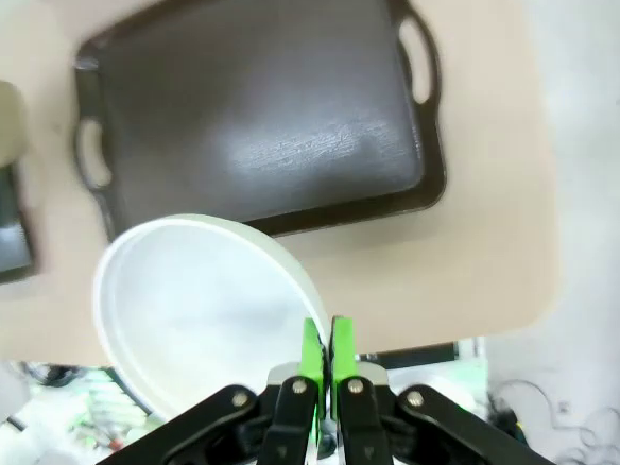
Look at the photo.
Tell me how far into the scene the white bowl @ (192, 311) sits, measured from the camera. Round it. 18 centimetres
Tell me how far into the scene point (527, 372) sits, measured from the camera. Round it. 123 centimetres
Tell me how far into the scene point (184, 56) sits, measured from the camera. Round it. 40 centimetres
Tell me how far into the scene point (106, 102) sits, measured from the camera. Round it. 44 centimetres
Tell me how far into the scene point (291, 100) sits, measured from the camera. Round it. 38 centimetres
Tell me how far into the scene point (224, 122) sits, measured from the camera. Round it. 41 centimetres
